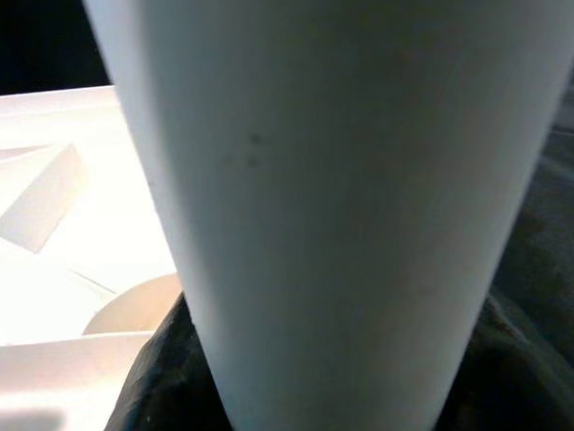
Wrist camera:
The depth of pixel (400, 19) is 3.9cm.
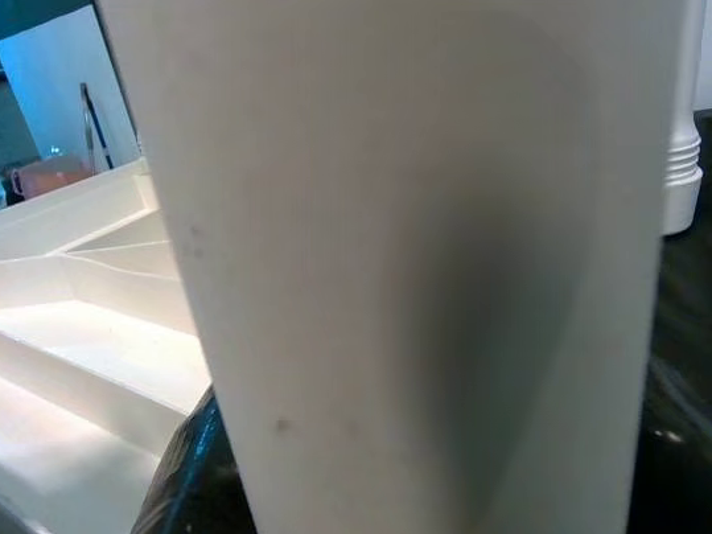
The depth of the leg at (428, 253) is 5.1cm.
